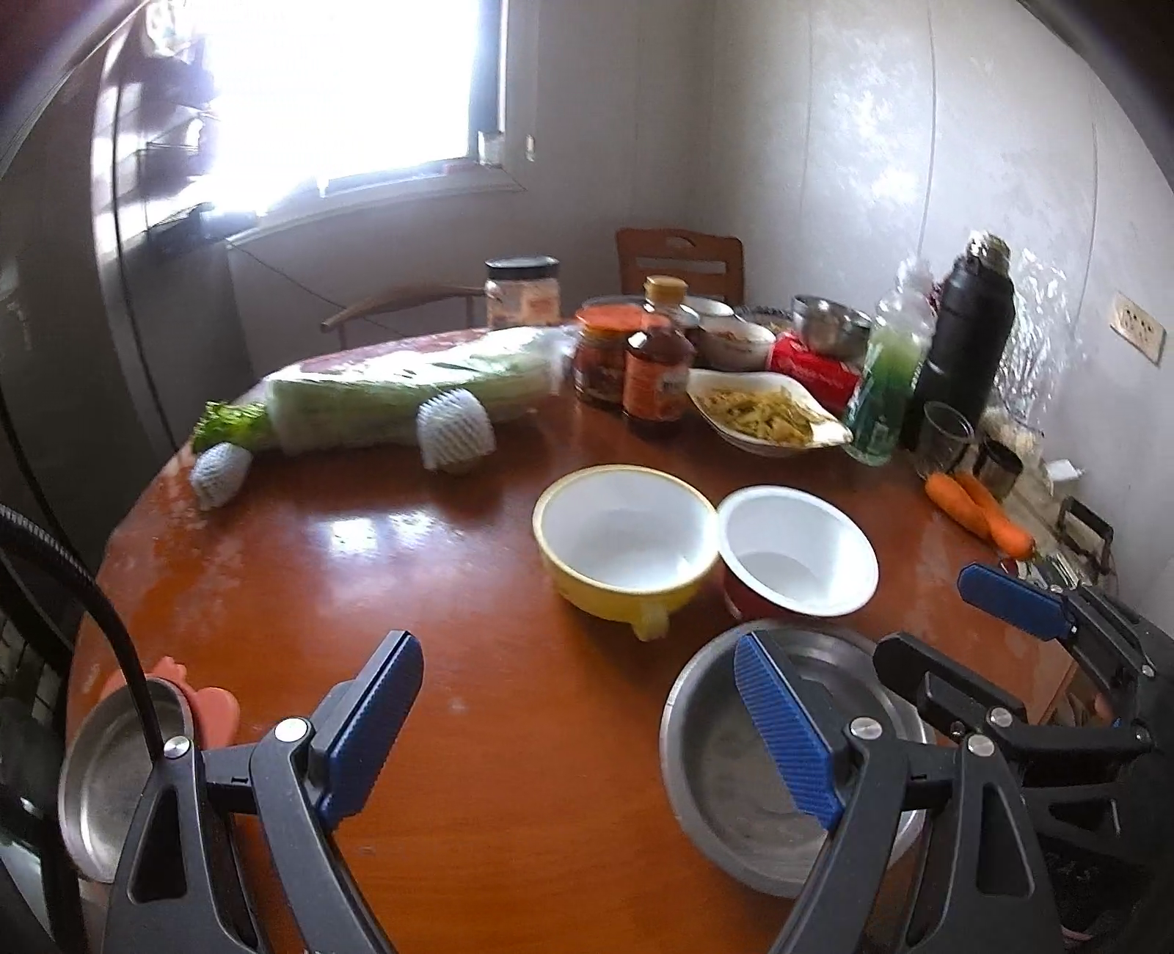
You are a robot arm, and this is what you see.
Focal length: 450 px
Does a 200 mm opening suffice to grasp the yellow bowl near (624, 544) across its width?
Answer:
Yes
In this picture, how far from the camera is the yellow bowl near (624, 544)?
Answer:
311 mm
